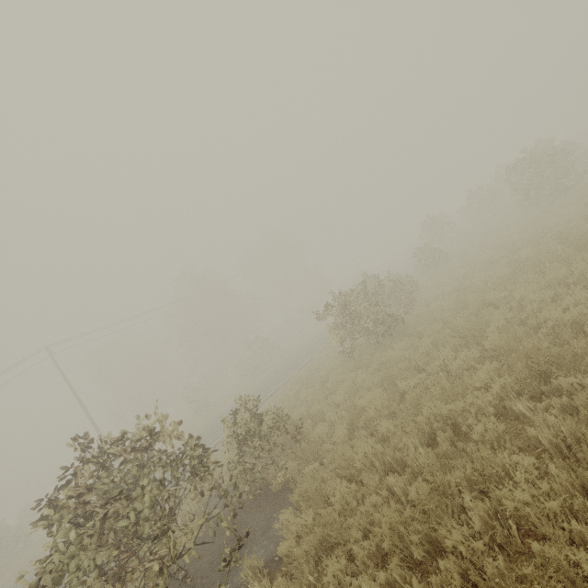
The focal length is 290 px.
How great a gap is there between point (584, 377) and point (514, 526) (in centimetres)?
248

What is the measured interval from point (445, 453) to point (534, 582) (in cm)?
216

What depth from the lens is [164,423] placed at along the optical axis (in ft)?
19.1

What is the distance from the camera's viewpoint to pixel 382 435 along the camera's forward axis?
6.53m

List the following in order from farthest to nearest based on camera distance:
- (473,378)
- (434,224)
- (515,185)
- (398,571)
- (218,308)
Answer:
(218,308)
(434,224)
(515,185)
(473,378)
(398,571)

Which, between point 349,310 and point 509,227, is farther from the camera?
point 509,227

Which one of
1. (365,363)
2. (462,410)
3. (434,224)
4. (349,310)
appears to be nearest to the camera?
(462,410)

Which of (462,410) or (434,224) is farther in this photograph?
(434,224)

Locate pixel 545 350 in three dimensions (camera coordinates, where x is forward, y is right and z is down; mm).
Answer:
(5562, 4754, 1069)

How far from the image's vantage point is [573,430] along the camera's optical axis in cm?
374

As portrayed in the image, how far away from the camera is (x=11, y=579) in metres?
16.2

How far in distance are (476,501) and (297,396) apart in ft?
30.4

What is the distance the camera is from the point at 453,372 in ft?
22.6

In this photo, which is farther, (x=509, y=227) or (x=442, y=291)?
(x=509, y=227)

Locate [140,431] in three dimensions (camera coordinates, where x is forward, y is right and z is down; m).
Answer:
(6.12, -3.20, 2.86)

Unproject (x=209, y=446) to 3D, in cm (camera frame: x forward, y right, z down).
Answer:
(1491, -426, 771)

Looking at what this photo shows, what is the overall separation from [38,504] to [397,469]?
6.50 m

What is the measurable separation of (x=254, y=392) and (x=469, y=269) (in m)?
14.9

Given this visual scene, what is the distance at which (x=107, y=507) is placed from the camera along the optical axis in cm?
579

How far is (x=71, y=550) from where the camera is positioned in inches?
182

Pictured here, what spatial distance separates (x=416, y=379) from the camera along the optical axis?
744cm

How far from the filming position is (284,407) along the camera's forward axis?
1340cm
